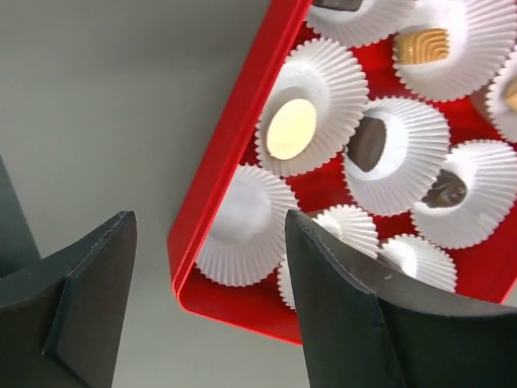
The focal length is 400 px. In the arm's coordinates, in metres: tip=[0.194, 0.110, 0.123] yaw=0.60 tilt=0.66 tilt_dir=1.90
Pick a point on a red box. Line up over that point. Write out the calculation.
Red box: pixel (491, 265)
Spot straight below the gripper: (176, 160)
Error right in the picture ≈ 0.200 m
Error up in the picture ≈ -0.070 m
Picture right, in the arm's axes = (cos(yaw), sin(yaw)) = (cos(0.60), sin(0.60)) = (0.825, 0.565)
Picture up, in the arm's axes = (-sin(yaw), cos(yaw)) = (-0.565, 0.825)
Move = error right × picture right + error up × picture up = 0.200 × (0.825, 0.565) + (-0.070) × (-0.565, 0.825) = (0.205, 0.055) m
New position = tip + move = (0.194, 0.110) + (0.205, 0.055) = (0.399, 0.165) m
Length of the move = √(0.205² + 0.055²) = 0.212 m
Lined up before moving (within 0.02 m)? 0.212 ≥ 0.02, so no
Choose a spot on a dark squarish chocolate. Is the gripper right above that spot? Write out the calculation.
Dark squarish chocolate: pixel (448, 191)
Spot straight below the gripper: (176, 160)
Error right in the picture ≈ 0.182 m
Error up in the picture ≈ -0.025 m
Picture right, in the arm's axes = (cos(yaw), sin(yaw)) = (cos(0.60), sin(0.60)) = (0.825, 0.565)
Picture up, in the arm's axes = (-sin(yaw), cos(yaw)) = (-0.565, 0.825)
Move = error right × picture right + error up × picture up = 0.182 × (0.825, 0.565) + (-0.025) × (-0.565, 0.825) = (0.164, 0.082) m
New position = tip + move = (0.194, 0.110) + (0.164, 0.082) = (0.358, 0.192) m
Length of the move = √(0.164² + 0.082²) = 0.183 m
Lined up (within 0.02 m)? 0.183 ≥ 0.02, so no
